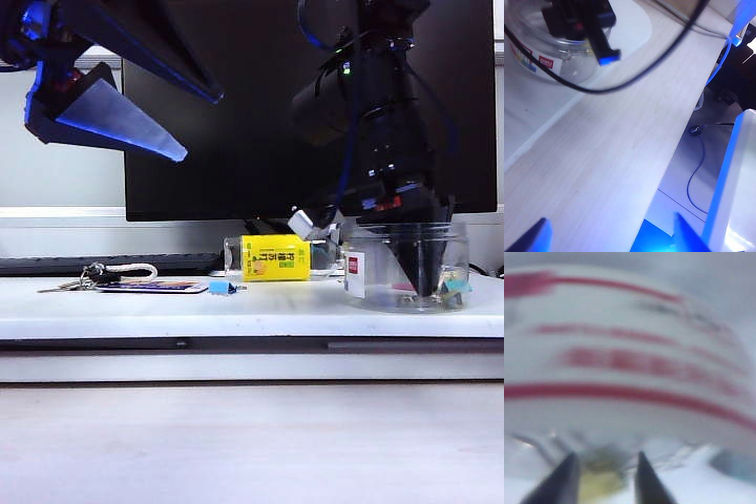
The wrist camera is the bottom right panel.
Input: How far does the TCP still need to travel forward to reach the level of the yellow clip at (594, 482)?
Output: 11 mm.
